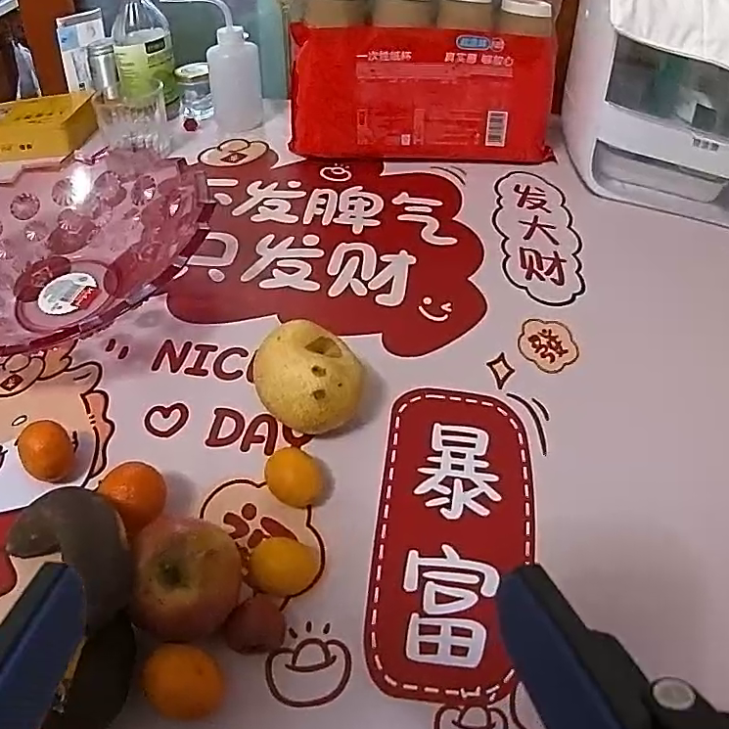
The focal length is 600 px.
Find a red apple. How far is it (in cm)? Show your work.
Position in the image: (187, 560)
Edge pixels: (136, 574), (239, 585)
Size in pixels = √((239 - 136)² + (585 - 574)²) = 104 px
True size ≈ 5.1 cm
Depth = focal length · true size / size in pixels = 600 · 5.1 / 104 = 29.4 cm
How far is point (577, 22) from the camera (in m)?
0.503
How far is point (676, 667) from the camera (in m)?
0.272
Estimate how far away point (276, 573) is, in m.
0.306
